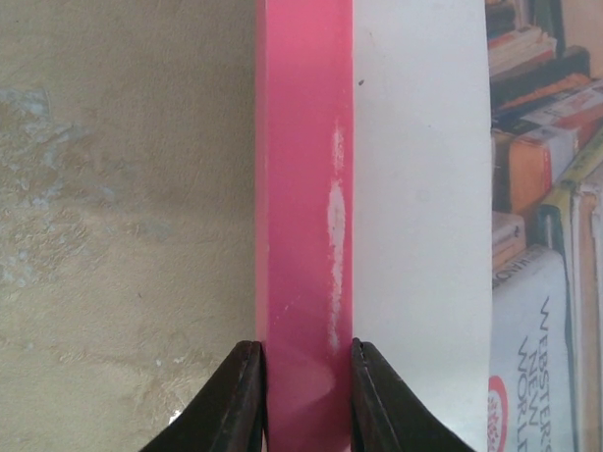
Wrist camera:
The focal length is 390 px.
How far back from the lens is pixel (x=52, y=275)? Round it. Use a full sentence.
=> The camera sees pixel (x=52, y=275) at a depth of 17 cm.
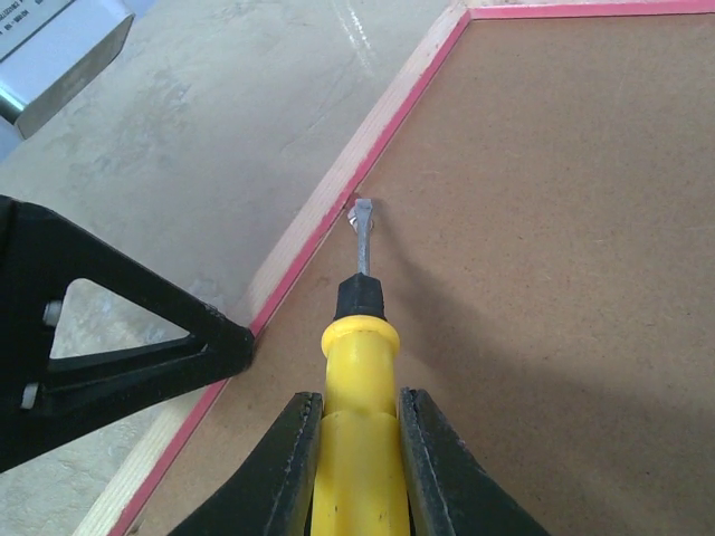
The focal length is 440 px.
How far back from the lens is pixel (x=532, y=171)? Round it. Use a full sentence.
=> The camera sees pixel (x=532, y=171) at a depth of 15 cm.
